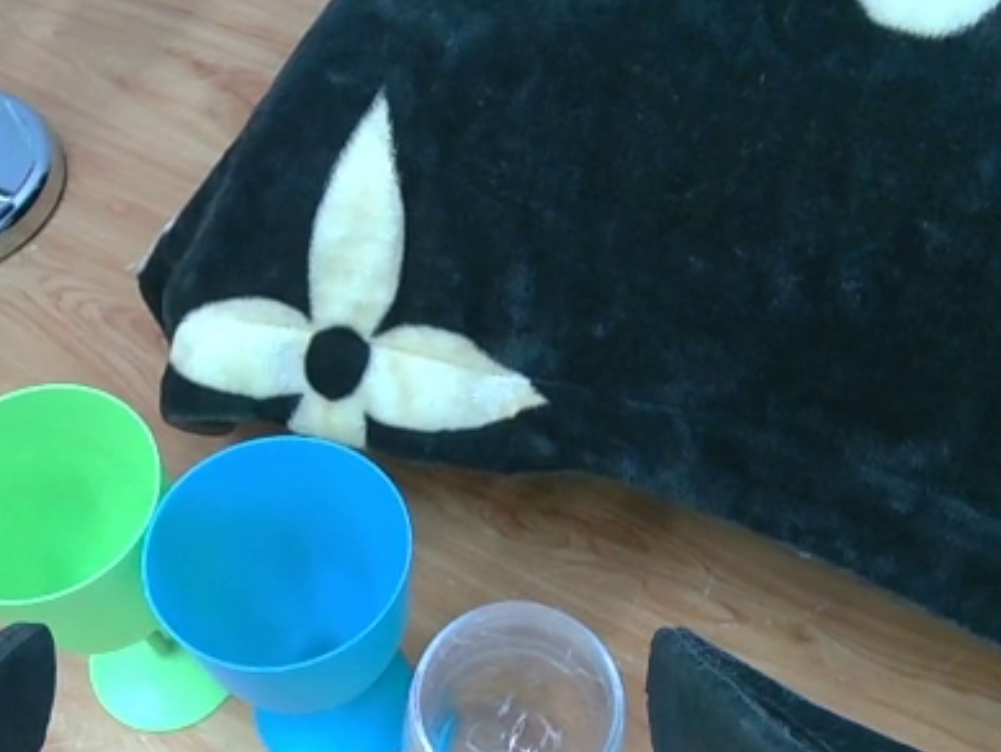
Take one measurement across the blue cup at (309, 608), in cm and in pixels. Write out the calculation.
Physical size ≈ 8.0 cm
Opposite edges: (149, 605), (406, 611)
Size in the image = √((406 - 149)² + (611 - 605)²) = 257 px
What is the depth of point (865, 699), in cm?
44.9
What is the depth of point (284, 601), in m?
0.372
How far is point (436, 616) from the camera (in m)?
0.479
